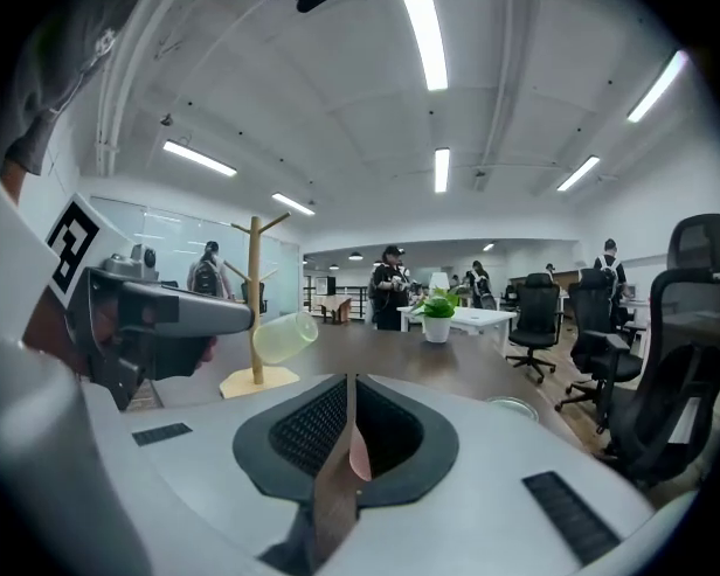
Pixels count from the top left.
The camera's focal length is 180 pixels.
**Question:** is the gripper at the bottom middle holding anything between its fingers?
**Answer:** no, nothing that i can see

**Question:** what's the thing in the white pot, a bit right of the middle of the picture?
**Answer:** a green leafy plant

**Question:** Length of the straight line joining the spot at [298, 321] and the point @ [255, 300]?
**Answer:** Estimated: 0.10 m.

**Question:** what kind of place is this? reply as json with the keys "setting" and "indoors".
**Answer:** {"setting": "office", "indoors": true}

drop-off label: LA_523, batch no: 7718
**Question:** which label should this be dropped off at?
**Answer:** it should be dropped off at LA_523.

